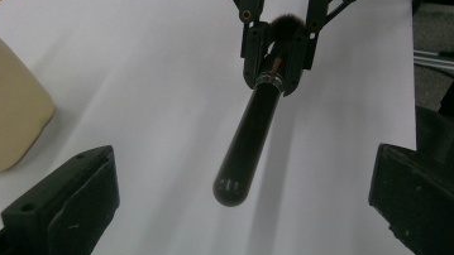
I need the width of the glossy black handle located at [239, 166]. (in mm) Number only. 14
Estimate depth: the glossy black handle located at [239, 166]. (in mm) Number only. 123
